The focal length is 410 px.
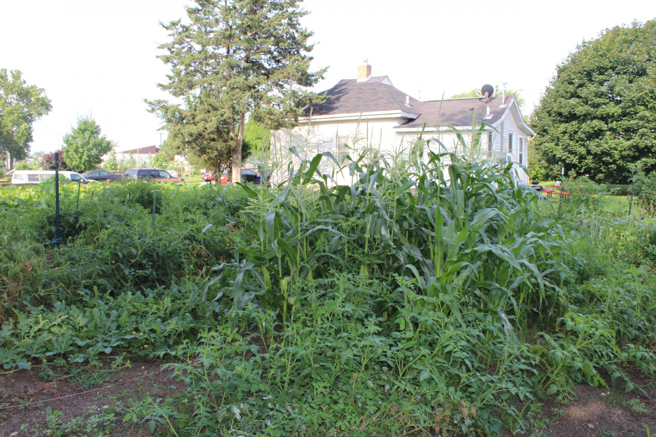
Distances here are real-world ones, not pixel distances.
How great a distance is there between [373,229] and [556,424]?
5.61 ft

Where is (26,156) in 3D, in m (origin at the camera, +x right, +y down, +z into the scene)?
(-37.06, -7.61, 50.25)

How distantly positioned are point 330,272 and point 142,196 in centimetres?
468

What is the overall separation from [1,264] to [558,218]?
6.92 m

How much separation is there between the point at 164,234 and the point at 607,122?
25.3 meters

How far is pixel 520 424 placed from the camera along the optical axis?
2.28 m

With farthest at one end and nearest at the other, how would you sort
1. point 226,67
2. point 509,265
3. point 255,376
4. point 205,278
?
1. point 226,67
2. point 205,278
3. point 509,265
4. point 255,376

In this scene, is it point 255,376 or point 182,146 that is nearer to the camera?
point 255,376

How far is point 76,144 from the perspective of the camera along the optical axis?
109ft

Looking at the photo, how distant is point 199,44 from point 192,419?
22.5m

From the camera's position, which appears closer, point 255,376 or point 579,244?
point 255,376

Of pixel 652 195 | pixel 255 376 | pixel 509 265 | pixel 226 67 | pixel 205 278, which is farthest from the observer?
pixel 226 67

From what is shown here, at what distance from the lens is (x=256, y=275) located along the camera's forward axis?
305 cm

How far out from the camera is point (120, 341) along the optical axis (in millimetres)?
2795

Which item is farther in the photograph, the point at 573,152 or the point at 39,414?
the point at 573,152

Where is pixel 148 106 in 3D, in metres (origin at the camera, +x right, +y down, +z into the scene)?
(-9.47, -5.94, 21.62)

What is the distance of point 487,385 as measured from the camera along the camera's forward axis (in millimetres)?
2400

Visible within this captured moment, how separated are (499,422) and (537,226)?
1815 mm

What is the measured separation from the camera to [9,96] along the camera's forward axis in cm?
5266

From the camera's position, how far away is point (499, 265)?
322 centimetres

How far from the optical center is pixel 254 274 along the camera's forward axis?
3066mm

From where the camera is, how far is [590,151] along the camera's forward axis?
22.5m

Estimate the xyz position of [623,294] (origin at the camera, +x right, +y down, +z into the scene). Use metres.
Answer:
(2.36, 0.61, 3.27)
